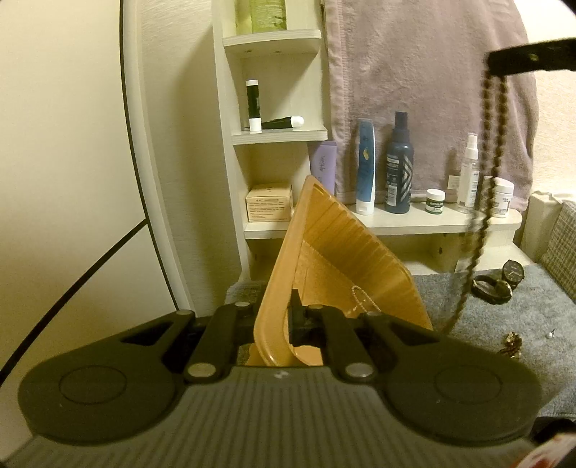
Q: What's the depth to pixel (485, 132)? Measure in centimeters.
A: About 32.2 cm.
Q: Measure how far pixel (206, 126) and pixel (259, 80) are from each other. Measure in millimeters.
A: Looks like 110 mm.
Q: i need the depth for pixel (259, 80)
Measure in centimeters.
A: It's about 34.4 cm away.
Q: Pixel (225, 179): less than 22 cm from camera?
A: No.
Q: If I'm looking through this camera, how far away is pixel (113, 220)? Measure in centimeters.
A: About 31.5 cm from the camera.
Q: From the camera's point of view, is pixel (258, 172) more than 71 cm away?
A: No.
